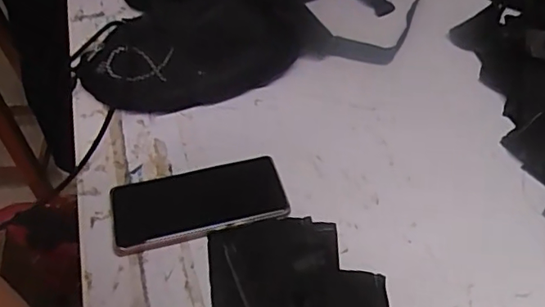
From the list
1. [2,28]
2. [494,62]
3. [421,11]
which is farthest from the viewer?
[2,28]

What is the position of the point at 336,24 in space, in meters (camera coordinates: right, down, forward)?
(0.087, -0.174, 0.730)

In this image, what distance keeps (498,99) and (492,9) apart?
18.8cm

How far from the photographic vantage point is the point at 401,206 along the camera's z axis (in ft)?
1.69

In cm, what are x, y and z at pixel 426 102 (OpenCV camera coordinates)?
(17.7, -5.8, 61.9)

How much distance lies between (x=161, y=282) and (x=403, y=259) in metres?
0.21

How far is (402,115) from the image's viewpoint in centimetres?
60.0

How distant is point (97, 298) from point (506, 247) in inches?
14.38

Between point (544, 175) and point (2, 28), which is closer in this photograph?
point (544, 175)

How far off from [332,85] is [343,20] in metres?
0.14

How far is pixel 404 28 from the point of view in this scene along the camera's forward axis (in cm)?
71.6

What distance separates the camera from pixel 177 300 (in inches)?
18.08

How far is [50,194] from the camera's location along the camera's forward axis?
1.39 meters

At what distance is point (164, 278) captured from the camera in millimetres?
472

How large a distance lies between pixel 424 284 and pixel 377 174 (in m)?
0.12

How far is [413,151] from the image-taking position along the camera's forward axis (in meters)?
0.57

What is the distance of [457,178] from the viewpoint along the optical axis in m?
0.55

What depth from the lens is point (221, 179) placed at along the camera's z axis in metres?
0.54

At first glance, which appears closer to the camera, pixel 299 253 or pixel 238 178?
pixel 299 253

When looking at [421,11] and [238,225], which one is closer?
[238,225]

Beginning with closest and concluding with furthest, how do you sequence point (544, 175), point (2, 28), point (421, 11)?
point (544, 175), point (421, 11), point (2, 28)

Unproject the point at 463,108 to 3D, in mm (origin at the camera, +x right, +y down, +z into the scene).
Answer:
(218, -51, 614)

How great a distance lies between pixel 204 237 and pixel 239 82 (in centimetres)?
20.4
